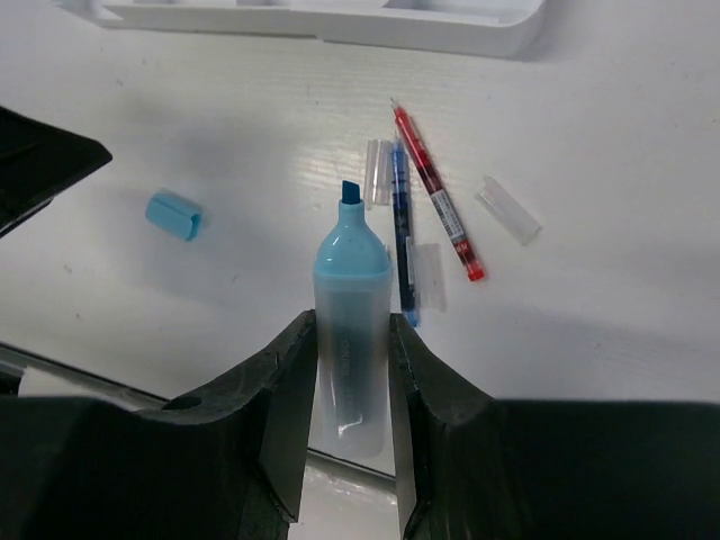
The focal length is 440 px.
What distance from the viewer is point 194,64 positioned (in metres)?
0.314

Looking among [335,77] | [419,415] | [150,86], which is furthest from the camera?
[150,86]

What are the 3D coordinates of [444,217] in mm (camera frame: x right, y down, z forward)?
(45, -29, 263)

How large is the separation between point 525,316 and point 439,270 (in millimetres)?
58

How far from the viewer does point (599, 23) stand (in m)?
0.237

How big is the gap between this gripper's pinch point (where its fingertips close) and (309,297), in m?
0.158

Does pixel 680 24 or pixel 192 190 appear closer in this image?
pixel 680 24

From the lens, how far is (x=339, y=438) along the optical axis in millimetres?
158

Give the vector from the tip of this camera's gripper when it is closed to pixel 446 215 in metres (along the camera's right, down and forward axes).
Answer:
(0.051, -0.050, 0.114)

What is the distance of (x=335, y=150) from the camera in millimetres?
288

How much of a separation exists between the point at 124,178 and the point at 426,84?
242mm

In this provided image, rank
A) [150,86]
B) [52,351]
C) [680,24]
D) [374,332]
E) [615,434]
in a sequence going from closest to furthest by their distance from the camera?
[615,434], [374,332], [680,24], [150,86], [52,351]

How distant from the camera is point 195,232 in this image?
1.061 ft

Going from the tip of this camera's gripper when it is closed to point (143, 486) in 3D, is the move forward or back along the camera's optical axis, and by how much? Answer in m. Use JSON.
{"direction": "back", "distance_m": 0.108}

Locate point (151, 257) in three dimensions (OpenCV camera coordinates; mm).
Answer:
(-170, -7, 341)

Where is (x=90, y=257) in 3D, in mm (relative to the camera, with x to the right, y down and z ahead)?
(-230, -8, 360)

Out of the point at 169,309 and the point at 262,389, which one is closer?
the point at 262,389

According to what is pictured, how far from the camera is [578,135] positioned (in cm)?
24.5

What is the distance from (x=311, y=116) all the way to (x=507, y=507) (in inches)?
11.38

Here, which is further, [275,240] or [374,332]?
[275,240]

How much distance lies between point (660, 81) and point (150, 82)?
13.19 inches

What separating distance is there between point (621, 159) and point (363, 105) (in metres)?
0.153

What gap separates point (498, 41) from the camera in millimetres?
233

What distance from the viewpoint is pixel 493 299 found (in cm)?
26.7

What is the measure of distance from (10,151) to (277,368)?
0.193 metres

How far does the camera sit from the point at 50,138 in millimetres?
221

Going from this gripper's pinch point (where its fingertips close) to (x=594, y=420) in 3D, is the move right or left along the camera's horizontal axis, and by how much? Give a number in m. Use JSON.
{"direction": "right", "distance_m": 0.023}
